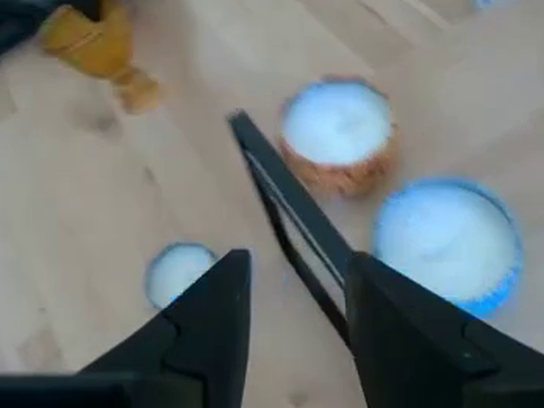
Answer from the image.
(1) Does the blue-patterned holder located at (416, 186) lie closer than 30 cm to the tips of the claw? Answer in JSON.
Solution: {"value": true}
